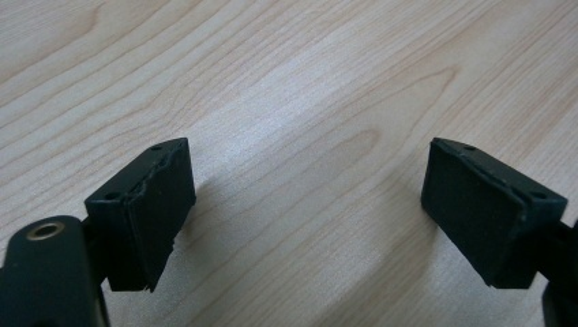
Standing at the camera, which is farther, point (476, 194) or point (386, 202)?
point (386, 202)

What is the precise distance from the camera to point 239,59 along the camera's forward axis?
0.127 meters

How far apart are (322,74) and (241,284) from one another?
0.086 m

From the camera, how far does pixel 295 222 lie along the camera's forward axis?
0.099 meters

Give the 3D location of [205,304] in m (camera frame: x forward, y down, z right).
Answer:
(0.089, 0.043, -0.026)

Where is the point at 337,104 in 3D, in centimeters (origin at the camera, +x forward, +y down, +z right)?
(11.8, -2.4, 1.9)

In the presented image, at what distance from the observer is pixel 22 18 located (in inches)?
5.30

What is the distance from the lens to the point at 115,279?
0.066 m

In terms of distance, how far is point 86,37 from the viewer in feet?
0.430

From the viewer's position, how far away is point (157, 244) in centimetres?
7.0

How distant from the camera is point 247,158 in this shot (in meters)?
0.108

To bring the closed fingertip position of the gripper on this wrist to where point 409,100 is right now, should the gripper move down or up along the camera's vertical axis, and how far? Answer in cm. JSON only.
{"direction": "up", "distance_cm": 2.8}

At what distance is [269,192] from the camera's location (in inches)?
4.07

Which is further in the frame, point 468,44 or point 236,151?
point 468,44

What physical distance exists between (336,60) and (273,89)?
0.031 m

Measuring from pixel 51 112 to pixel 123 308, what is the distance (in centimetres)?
8.2

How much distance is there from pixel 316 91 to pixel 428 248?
71mm

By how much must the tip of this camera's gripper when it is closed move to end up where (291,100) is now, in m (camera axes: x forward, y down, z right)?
(0.007, -0.027, -0.009)

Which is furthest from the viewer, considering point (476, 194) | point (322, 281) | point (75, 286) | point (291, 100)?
point (291, 100)

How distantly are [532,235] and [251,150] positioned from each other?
83 millimetres

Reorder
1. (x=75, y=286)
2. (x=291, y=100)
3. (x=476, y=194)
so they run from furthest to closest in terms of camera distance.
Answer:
1. (x=291, y=100)
2. (x=476, y=194)
3. (x=75, y=286)

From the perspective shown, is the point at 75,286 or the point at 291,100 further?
the point at 291,100

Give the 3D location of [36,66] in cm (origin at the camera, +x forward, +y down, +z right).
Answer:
(12.4, -4.1, -10.7)

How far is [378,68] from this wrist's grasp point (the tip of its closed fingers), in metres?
0.053

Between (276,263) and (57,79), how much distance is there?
0.383ft

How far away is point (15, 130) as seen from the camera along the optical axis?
11.2 cm

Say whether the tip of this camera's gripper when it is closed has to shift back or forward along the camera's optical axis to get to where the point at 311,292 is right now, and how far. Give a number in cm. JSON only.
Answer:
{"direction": "back", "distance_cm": 2.1}
